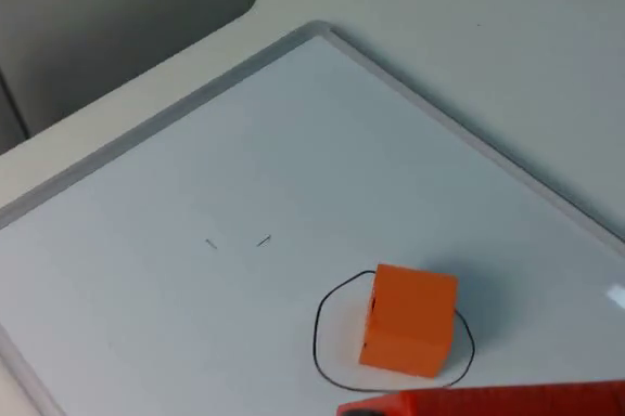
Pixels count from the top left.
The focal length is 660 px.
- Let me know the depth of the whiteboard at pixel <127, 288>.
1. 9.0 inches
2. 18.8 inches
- 2. 18.8 inches
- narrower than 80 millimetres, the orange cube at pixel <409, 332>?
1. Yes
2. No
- 1. Yes
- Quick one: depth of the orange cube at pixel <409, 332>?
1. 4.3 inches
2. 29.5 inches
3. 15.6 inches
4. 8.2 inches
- 3. 15.6 inches
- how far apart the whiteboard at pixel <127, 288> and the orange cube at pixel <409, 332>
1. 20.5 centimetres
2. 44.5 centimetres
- 1. 20.5 centimetres
